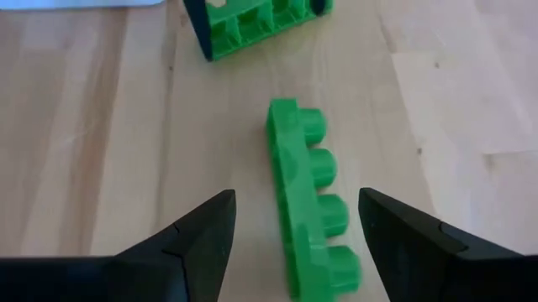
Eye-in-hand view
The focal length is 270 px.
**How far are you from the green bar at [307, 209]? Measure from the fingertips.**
Around 1.7 in

